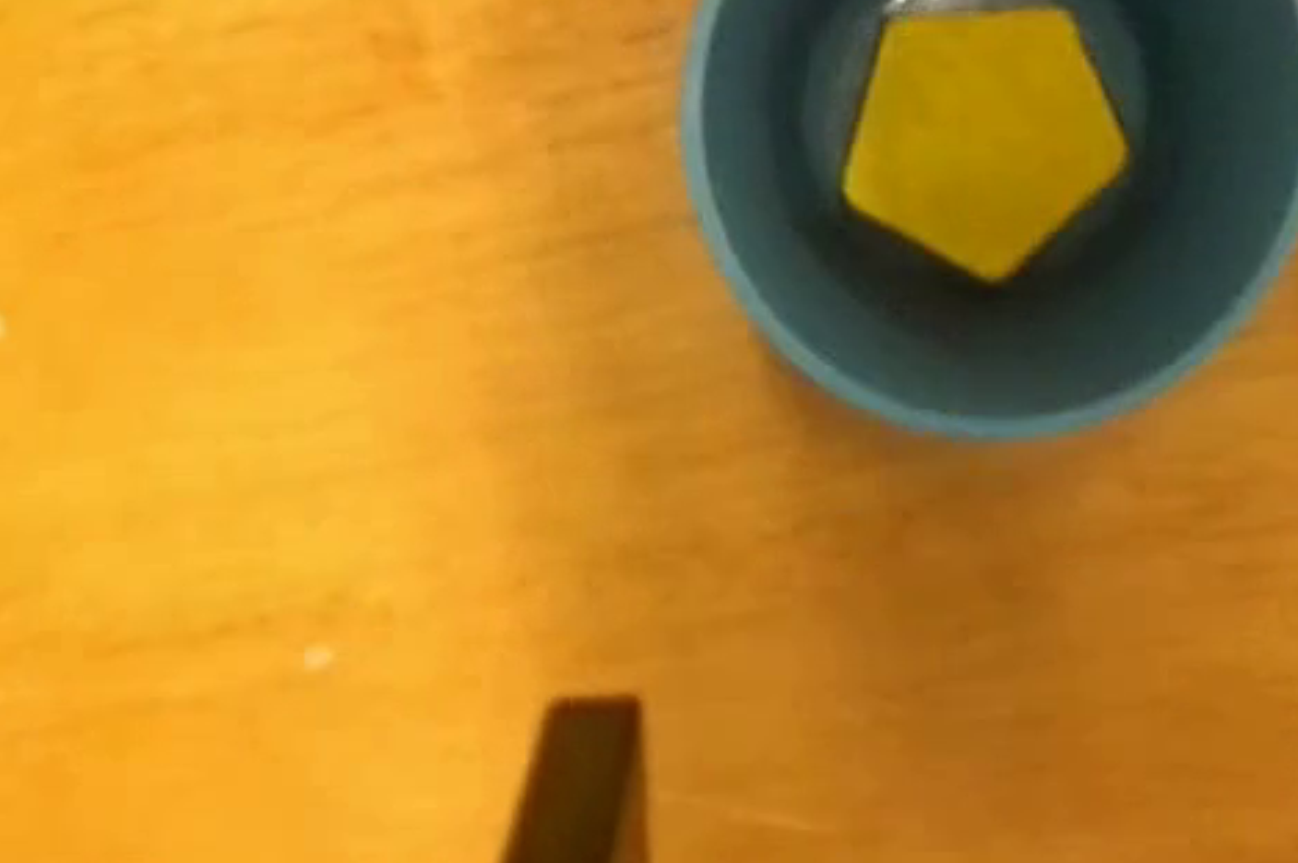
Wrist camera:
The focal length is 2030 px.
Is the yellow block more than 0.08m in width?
nope
